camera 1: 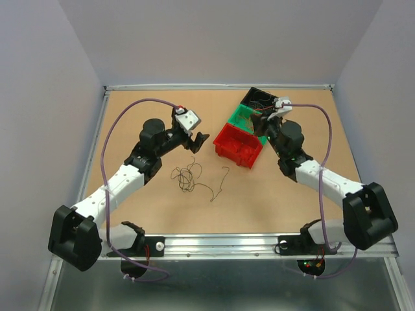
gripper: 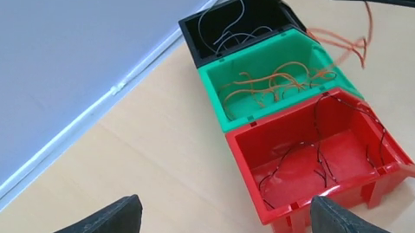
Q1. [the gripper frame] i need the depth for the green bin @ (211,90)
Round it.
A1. Around 42 cm.

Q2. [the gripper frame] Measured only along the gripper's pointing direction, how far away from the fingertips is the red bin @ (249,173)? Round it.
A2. Around 13 cm forward.

